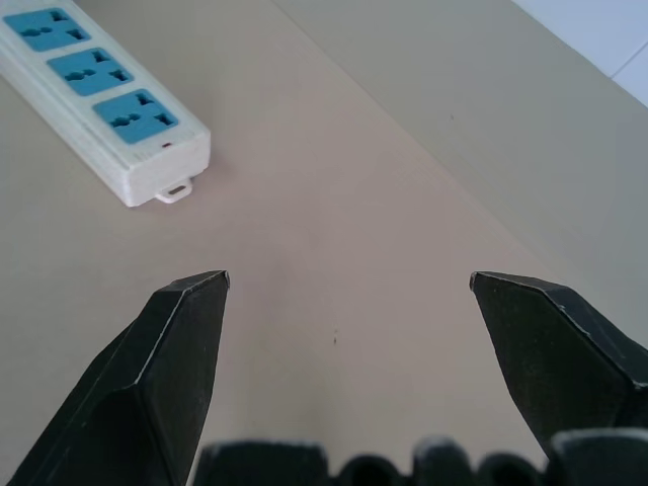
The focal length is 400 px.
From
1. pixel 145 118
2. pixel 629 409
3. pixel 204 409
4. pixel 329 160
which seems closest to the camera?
pixel 629 409

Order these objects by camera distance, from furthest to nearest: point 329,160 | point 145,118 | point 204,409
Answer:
point 329,160, point 145,118, point 204,409

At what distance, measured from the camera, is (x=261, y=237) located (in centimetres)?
24.9

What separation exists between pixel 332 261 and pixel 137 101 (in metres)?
0.149

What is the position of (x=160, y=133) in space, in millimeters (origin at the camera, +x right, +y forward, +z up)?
(-87, 220, 60)

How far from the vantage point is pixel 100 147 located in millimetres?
204

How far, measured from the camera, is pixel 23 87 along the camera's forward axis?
0.233 metres

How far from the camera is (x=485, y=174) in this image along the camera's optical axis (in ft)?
1.190

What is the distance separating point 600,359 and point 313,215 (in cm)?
21.9

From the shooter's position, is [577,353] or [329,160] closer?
[577,353]

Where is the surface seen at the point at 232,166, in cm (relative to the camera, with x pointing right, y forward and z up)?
(-5.8, 27.0, 5.1)

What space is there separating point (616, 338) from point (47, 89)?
0.265 metres

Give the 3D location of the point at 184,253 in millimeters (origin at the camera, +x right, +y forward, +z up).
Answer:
(-76, 227, -7)

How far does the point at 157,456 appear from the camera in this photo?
62 millimetres

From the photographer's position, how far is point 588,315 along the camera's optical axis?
0.069 meters

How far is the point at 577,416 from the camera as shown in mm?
66

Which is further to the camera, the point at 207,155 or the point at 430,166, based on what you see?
the point at 430,166

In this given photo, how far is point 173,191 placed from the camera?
24.2 centimetres

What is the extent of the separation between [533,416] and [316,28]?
0.398 metres

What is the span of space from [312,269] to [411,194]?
115 mm

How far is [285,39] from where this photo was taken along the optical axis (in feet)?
1.193

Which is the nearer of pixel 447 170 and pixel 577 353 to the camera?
pixel 577 353

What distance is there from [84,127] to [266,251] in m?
0.118
